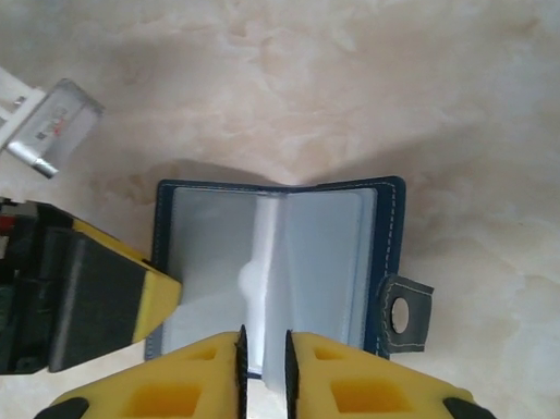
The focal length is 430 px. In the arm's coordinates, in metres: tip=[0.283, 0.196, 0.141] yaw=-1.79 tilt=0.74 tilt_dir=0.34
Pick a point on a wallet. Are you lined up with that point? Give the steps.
Wallet: pixel (271, 259)
Where the gripper would land if lowered straight down: (380, 300)
Offset right in the image ~ -0.054 m
Offset up in the image ~ 0.021 m
Image right, in the arm's axes = (cos(yaw), sin(yaw)) = (cos(-1.79), sin(-1.79)) = (-0.217, -0.976)
Image up, in the arm's axes = (-sin(yaw), cos(yaw)) = (0.976, -0.217)
Move = offset right * image right + offset up * image up = -0.054 * (-0.217, -0.976) + 0.021 * (0.976, -0.217) = (0.032, 0.048) m
Goal = tip + move = (0.283, 0.196) + (0.032, 0.048) = (0.315, 0.244) m
Length of the move = sqrt(0.032**2 + 0.048**2) = 0.058 m
Lined up (within 0.02 m)? 0.058 >= 0.02, so no
